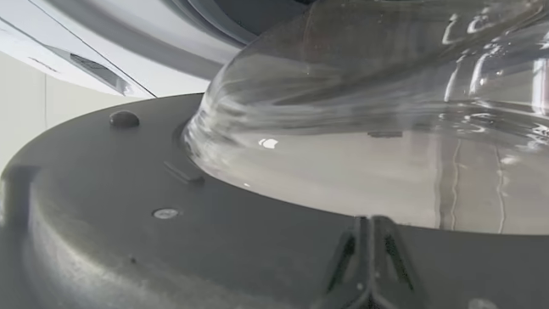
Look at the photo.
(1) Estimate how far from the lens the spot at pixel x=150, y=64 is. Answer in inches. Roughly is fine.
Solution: 17 in
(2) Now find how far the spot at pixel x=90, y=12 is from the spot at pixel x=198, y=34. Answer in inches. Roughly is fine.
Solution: 3 in
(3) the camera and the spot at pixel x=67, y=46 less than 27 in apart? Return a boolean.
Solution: True
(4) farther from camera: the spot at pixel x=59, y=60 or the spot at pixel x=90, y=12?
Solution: The spot at pixel x=59, y=60
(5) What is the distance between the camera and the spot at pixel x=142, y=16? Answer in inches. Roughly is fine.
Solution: 14 in
